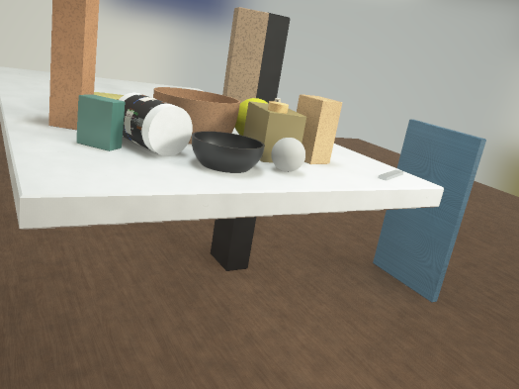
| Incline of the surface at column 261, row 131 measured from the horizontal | 89 degrees |
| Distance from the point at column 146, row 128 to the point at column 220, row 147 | 9.2 centimetres |
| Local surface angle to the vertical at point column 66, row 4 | 0 degrees |
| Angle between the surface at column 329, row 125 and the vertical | 0 degrees |
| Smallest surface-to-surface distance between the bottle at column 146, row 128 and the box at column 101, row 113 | 0.8 centimetres |
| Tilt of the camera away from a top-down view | 72 degrees |
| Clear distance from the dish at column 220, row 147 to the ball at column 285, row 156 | 1.4 centimetres |
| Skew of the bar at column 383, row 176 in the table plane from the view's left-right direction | 53 degrees |
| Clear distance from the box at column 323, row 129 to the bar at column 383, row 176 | 7.4 centimetres |
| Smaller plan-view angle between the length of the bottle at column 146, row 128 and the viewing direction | 48 degrees |
